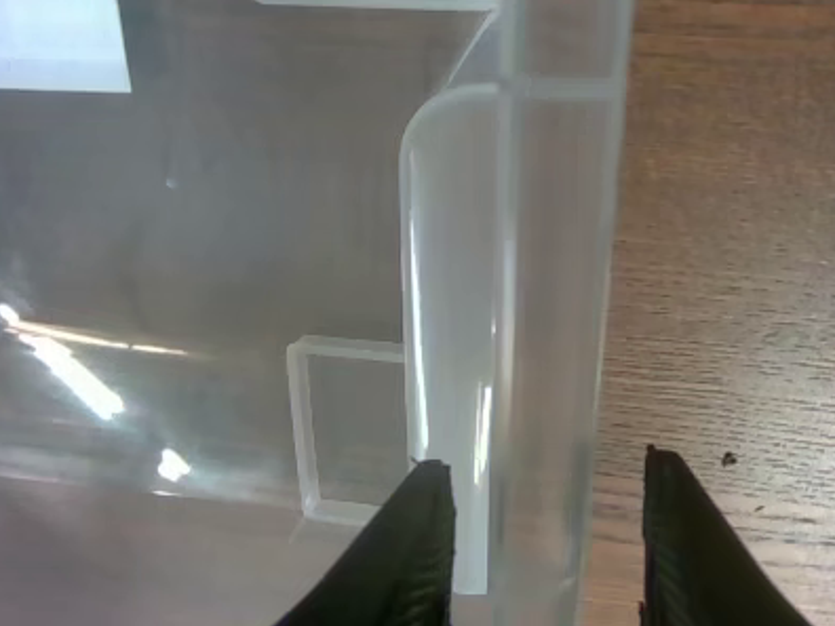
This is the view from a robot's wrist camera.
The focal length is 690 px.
Q: how far in front of the tool tip is the container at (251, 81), along the approach
(Unit: inches)
A: 4.9 inches
Q: From what the wrist cam shows, up or down to be dead-on the container?
A: Up
Q: Should you shift left or right to be lined up with the container?
A: Left
